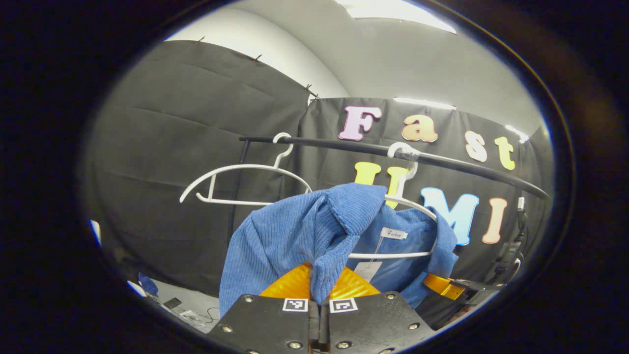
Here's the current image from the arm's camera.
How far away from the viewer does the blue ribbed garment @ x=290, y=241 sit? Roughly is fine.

I'd say 16 cm.

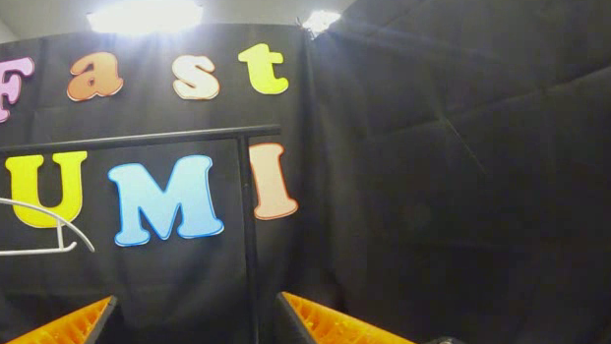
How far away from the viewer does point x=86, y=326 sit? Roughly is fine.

I'd say 10 cm.

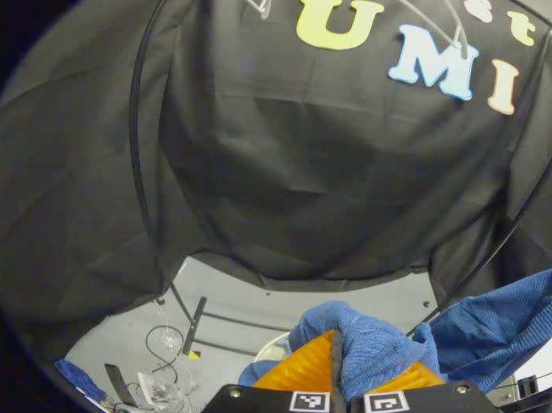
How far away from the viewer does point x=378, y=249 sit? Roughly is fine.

I'd say 109 cm.

